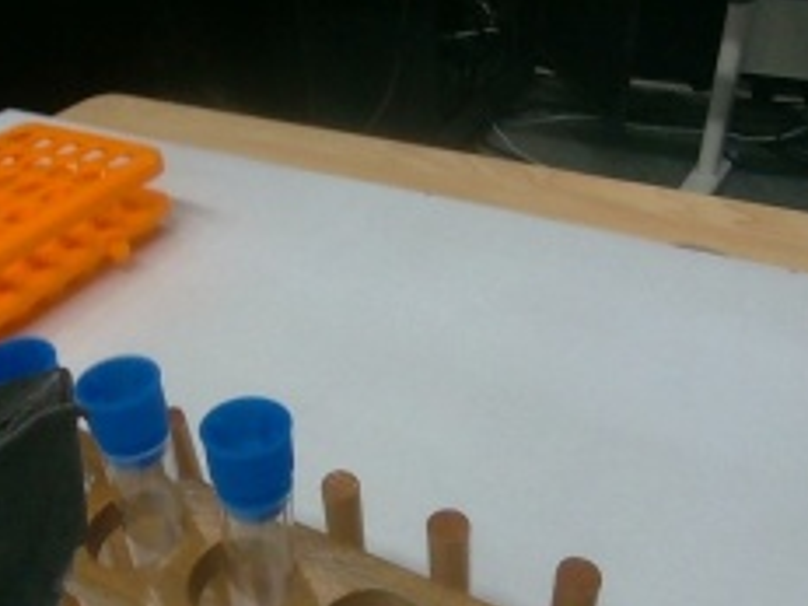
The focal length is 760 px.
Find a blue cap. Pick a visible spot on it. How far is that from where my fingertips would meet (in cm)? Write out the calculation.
Where the fingertips would meet: pixel (433, 400), depth ≈ 11.2 cm
Blue cap: pixel (246, 425), depth ≈ 13.8 cm
Ahead = object depth - fingertip depth = 13.8 - 11.2 = 2.6 cm
Right of the fingertips ≈ -3.2 cm
Down from the fingertips ≈ 0.6 cm
Straight-line distance = √(ahead² + right² + down²) = √(2.6² + (-3.2)² + 0.6²) = 4.2 cm
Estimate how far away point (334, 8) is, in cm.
149.5
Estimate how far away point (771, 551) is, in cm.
24.8
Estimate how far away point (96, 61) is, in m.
1.507
